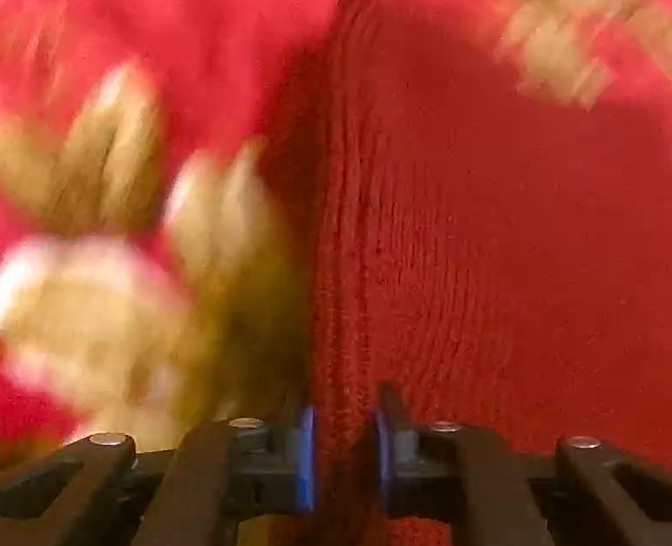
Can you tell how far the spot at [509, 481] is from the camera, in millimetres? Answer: 84 mm
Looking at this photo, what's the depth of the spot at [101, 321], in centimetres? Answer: 20.0 cm
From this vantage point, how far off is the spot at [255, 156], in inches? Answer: 10.3 in
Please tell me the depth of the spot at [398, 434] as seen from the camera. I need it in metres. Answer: 0.110 m
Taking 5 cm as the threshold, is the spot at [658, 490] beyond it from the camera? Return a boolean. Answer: true
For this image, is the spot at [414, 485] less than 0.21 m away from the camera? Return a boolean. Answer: true
